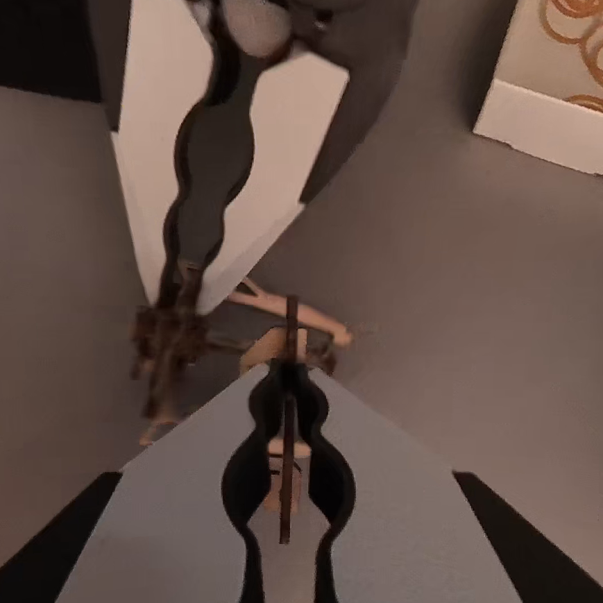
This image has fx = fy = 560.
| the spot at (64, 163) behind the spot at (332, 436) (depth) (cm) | 18.2 |
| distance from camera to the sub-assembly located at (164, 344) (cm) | 19.3 |
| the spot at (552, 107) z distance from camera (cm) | 24.4 |
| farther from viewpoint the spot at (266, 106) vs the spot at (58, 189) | spot at (58, 189) |
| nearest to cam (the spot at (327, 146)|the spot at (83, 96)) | spot at (327, 146) |
